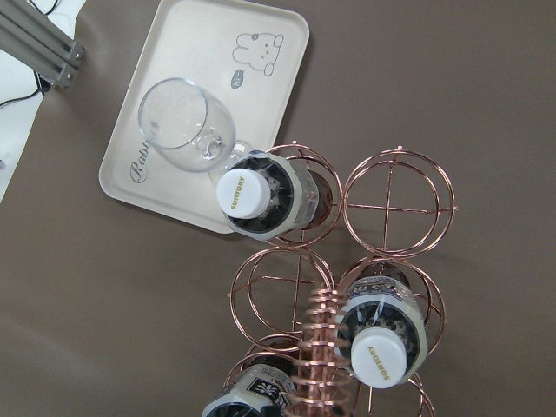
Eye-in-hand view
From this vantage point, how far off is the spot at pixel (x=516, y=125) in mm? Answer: ~479 mm
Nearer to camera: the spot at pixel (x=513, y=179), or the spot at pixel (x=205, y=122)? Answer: The spot at pixel (x=205, y=122)
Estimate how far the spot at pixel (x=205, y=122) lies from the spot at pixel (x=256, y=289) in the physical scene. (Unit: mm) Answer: ~253 mm
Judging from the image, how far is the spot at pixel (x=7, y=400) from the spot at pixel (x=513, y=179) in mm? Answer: ~707 mm
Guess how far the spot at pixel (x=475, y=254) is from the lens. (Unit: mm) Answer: ~472 mm
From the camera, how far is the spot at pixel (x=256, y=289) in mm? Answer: ~506 mm
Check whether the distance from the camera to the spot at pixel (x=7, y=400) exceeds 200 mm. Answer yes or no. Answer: Yes
